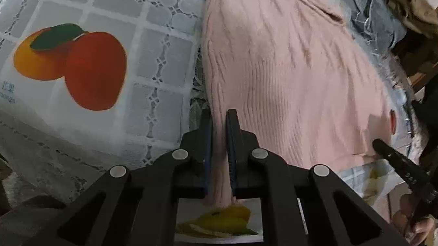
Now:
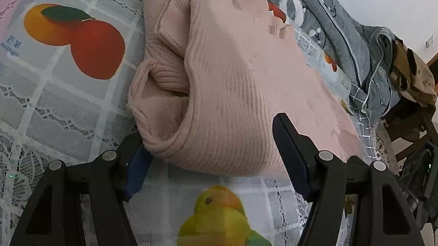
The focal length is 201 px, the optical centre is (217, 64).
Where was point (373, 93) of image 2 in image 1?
[375, 20]
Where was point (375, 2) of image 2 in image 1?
out of view
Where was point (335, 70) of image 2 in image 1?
out of view
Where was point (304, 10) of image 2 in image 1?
out of view
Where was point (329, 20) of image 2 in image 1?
out of view
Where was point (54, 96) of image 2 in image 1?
out of view
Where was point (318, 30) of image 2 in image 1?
out of view
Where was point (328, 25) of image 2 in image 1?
out of view
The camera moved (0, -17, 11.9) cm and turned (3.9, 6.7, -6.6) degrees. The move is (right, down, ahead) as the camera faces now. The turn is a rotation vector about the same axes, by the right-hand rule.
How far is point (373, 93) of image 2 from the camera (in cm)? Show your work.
In image 1: (375, 20)
Lens distortion: too large to triangulate
Depth by eye ≈ 55.3 cm
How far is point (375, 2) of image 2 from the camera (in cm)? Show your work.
In image 1: out of view, so can't triangulate
Depth by eye ≈ 76.1 cm
